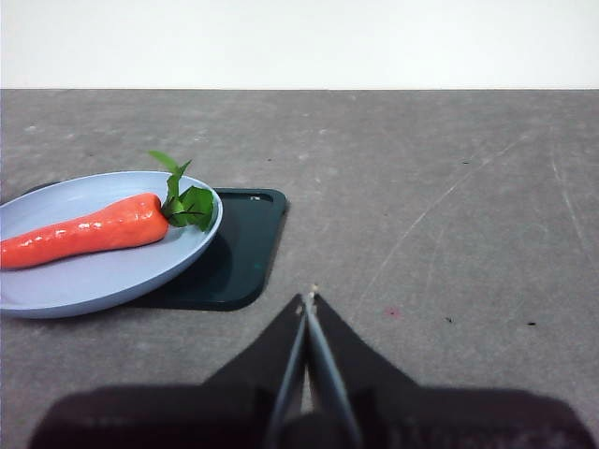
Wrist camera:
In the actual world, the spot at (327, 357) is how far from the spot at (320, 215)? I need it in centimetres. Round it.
About 31 cm
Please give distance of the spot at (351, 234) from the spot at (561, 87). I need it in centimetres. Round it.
About 56 cm
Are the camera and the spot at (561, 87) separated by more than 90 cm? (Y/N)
N
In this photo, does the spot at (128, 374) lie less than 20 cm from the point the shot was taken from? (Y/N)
N
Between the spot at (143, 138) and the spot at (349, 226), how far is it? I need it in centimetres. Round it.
About 34 cm
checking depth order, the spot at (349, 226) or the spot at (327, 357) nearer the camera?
The spot at (327, 357)
